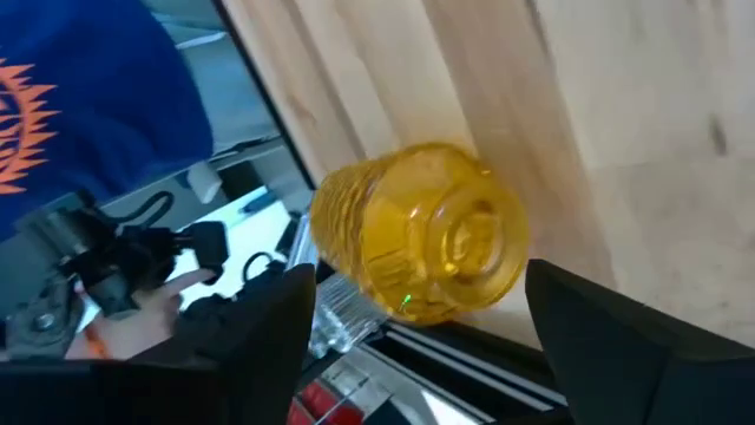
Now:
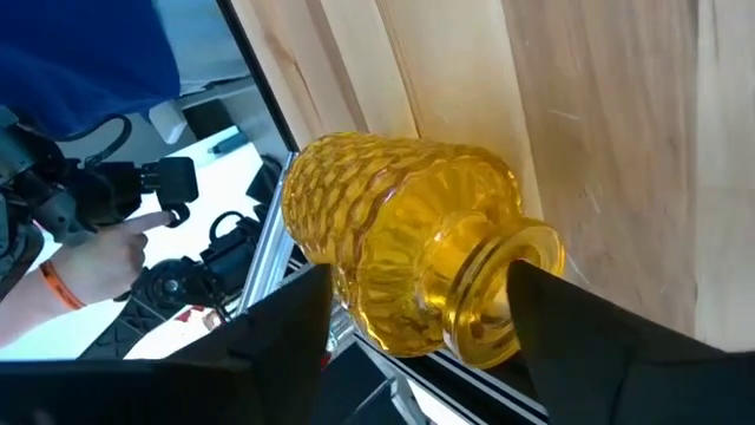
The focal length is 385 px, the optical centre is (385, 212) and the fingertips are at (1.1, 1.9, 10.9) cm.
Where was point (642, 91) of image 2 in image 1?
[535, 105]
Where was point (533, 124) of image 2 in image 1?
[480, 142]
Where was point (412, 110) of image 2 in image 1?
[399, 144]
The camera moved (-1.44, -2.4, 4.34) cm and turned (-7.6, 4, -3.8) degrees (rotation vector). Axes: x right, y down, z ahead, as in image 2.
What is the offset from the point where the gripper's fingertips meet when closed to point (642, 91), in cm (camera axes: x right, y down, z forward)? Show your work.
In image 1: (535, 105)
Lens distortion: small
Without the rotation = (535, 105) rotated by (7.6, -4, 3.8) degrees = (519, 61)
Shift in x = 519 - 642 = -123 px
Pixels from centre = 519 - 385 = 134 px
Depth = (focal length * move right - pixels from centre * move ahead) / shift = (385 * (-1.44) - 134 * 4.34) / (-123) = (-554.4 - 581.56) / (-123) = -1135.96 / (-123) = 9.2 cm
Right of the camera = (x - centre x) * depth / focal length = (642 - 385) * 9.2 / 385 = 6.1 cm
Down from the camera = (y - centre y) * depth / focal length = (91 - 212) * 9.2 / 385 = -2.9 cm
From the fingertips = (right, down, depth) - fingertips = (6.1, -2.9, 9.2) - (1.1, 1.9, 10.9) = (5.0, -4.8, -1.7) cm
Between the fingers? no
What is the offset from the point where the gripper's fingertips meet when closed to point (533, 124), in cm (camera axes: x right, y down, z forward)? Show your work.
In image 1: (480, 142)
Lens distortion: small
Without the rotation = (480, 142) rotated by (7.6, -4, 3.8) degrees = (461, 95)
Shift in x = 461 - 533 = -72 px
Pixels from centre = 461 - 385 = 76 px
Depth = (focal length * move right - pixels from centre * move ahead) / shift = (385 * (-1.44) - 76 * 4.34) / (-72) = (-554.4 - 329.84) / (-72) = -884.24 / (-72) = 12.3 cm
Right of the camera = (x - centre x) * depth / focal length = (533 - 385) * 12.3 / 385 = 4.7 cm
Down from the camera = (y - centre y) * depth / focal length = (124 - 212) * 12.3 / 385 = -2.8 cm
From the fingertips = (right, down, depth) - fingertips = (4.7, -2.8, 12.3) - (1.1, 1.9, 10.9) = (3.6, -4.7, 1.4) cm
Between the fingers? no
